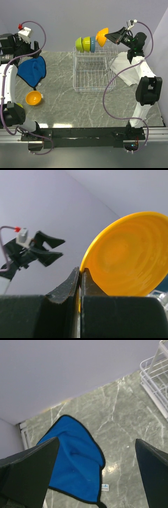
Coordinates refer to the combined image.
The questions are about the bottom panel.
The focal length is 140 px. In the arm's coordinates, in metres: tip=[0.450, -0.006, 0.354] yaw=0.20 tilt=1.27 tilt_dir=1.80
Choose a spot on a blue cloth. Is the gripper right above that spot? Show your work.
Blue cloth: at (74, 459)
Going straight down, the gripper lands at: (112, 468)
Error right in the picture ≈ -0.119 m
Error up in the picture ≈ 0.024 m
Picture right, in the arm's axes = (cos(yaw), sin(yaw)) = (cos(0.20), sin(0.20)) = (0.980, 0.199)
Picture up, in the arm's axes = (-sin(yaw), cos(yaw)) = (-0.199, 0.980)
Move = error right × picture right + error up × picture up = -0.119 × (0.980, 0.199) + 0.024 × (-0.199, 0.980) = (-0.121, 0.000) m
New position = tip + move = (0.450, -0.006) + (-0.121, 0.000) = (0.329, -0.006) m
Distance to move = √((-0.121)² + 0.000²) = 0.121 m
Lined up (within 0.02 m)? 0.121 ≥ 0.02, so no
